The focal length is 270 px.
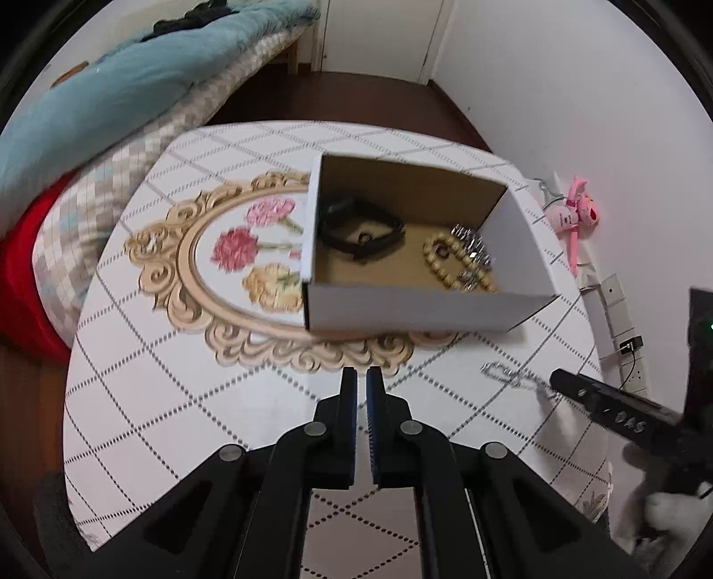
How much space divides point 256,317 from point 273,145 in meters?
0.23

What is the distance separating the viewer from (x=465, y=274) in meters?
0.24

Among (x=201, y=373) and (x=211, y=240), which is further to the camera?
(x=211, y=240)

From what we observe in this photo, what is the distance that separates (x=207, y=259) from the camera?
8.29 inches

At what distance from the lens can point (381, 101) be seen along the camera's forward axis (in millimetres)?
1346

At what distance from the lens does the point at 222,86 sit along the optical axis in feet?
1.41

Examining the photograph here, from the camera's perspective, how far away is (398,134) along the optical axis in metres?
0.34

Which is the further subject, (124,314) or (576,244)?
(576,244)

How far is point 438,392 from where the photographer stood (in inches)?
7.53

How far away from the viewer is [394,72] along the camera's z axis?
5.161 ft

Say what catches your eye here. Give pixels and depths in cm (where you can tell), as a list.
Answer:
- black band [361,229]
- silver chain [512,377]
- open cardboard box [427,307]: 16.5 cm
- teal blanket [111,89]
- wooden bead bracelet [439,263]
- table [178,401]: 15.7 cm

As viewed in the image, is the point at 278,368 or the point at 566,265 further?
the point at 566,265

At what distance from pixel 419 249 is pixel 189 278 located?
0.679ft

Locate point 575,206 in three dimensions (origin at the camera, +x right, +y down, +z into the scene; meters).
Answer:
(0.653, -0.290, 0.593)

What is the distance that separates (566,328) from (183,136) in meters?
0.57

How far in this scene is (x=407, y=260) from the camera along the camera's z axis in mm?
238

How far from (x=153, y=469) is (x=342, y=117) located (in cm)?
150.1

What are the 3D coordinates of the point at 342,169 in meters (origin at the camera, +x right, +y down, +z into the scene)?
(-0.013, -0.106, 0.201)
